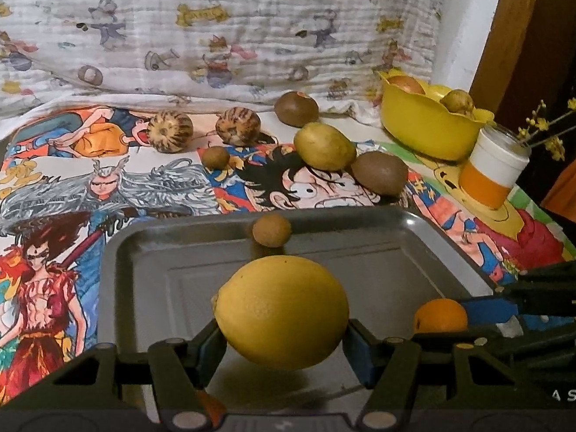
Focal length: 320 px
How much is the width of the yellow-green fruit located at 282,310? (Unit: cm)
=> 5.3
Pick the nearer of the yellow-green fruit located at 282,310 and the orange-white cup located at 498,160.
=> yellow-green fruit
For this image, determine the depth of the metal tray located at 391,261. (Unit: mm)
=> 276
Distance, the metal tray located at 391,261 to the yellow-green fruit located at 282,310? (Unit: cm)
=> 18.0
